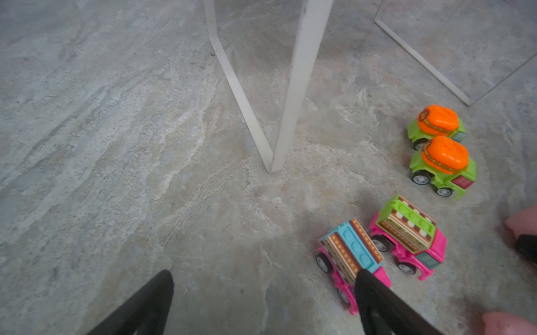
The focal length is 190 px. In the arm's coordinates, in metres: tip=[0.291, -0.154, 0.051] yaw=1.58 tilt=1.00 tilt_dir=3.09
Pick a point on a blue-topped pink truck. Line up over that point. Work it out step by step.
Blue-topped pink truck: pixel (348, 252)
Going straight down, the gripper lands at: (257, 283)
Gap right in the picture ≈ 0.053 m
Gap up in the picture ≈ 0.014 m
Picture right, in the arm's axes = (cos(yaw), sin(yaw)) = (cos(1.58), sin(1.58)) = (-0.009, 1.000)
Picture up, in the arm's axes = (-sin(yaw), cos(yaw)) = (-1.000, -0.009)
Move = gap right × picture right + gap up × picture up = 0.053 × (-0.009, 1.000) + 0.014 × (-1.000, -0.009) = (-0.014, 0.053) m
Goal = tip + move = (0.291, -0.154) + (-0.014, 0.053) = (0.277, -0.101) m
Distance to move = √((-0.014)² + 0.053²) = 0.055 m
Lined up already (within 0.02 m)? 0.055 ≥ 0.02, so no
